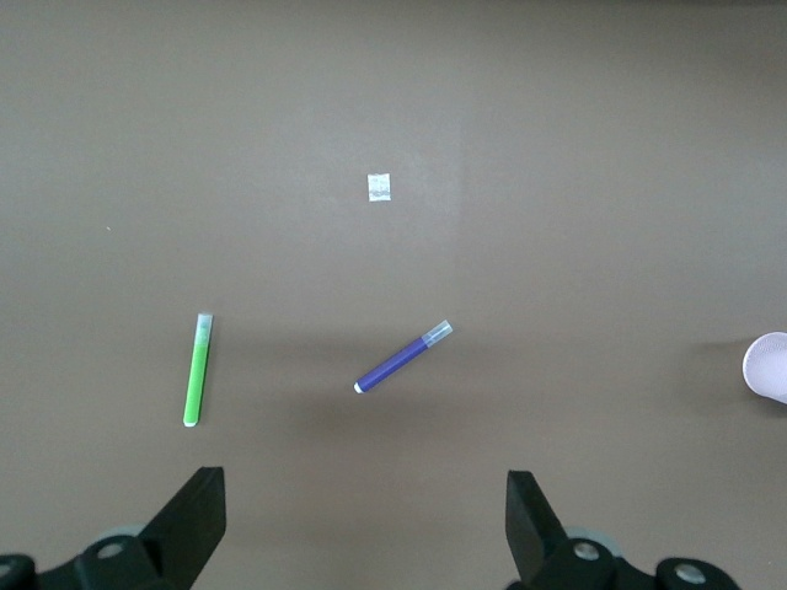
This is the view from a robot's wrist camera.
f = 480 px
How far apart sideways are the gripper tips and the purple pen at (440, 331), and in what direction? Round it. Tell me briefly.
0.06 metres to the right.
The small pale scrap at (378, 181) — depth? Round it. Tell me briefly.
0.53 metres.
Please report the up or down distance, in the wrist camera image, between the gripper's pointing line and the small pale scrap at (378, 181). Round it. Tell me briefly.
Estimate: 0.16 metres up.
